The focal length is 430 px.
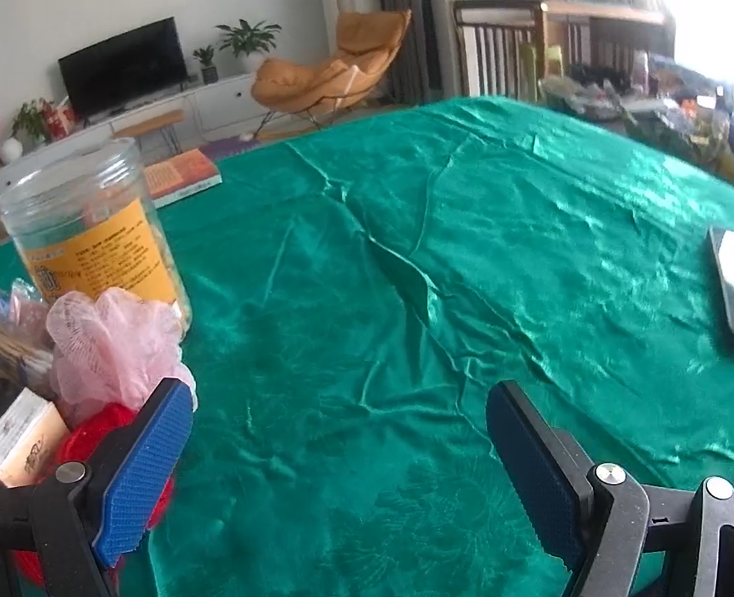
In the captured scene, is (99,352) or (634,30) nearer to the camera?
(99,352)

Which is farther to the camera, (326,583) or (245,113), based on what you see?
(245,113)

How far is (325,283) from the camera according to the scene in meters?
0.370

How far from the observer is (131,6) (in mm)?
2351

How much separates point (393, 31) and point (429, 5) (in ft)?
1.649

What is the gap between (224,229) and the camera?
47.1cm

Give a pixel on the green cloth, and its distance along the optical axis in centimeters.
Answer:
(411, 261), 37.6 centimeters

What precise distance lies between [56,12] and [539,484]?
155.28 inches

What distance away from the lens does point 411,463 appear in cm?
23.0

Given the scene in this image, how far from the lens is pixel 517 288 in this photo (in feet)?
1.094

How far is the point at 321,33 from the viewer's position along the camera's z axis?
9.835ft

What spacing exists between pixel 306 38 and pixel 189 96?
3.578 ft

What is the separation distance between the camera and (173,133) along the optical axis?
9.226ft

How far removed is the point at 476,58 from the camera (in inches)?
94.23

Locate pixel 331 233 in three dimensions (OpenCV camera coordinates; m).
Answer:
(-0.036, -0.068, 0.434)

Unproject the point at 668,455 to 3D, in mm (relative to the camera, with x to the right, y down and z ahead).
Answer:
(184, 98, 197)

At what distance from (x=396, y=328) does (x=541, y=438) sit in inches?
9.13

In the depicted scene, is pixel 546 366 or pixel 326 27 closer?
pixel 546 366
